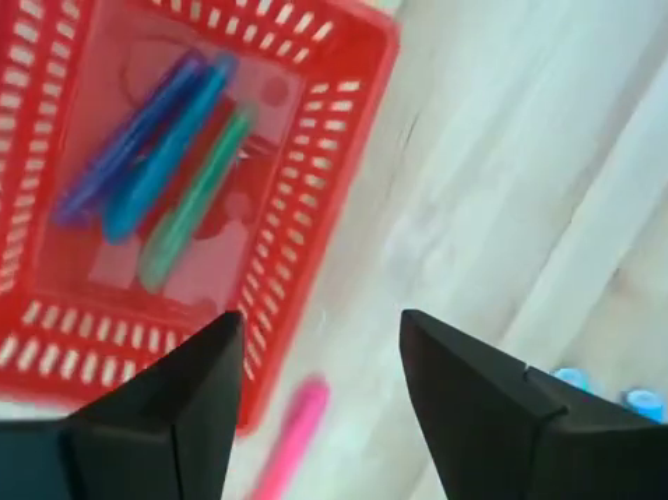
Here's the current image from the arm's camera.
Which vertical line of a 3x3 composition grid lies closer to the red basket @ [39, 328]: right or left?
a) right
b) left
b
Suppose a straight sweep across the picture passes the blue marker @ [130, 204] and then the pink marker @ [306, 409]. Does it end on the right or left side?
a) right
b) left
a
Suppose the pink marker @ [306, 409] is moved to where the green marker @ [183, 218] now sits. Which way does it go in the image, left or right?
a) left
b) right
a
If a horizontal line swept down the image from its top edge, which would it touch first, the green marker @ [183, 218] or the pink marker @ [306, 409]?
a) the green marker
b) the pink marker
a
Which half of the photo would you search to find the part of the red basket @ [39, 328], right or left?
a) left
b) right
a
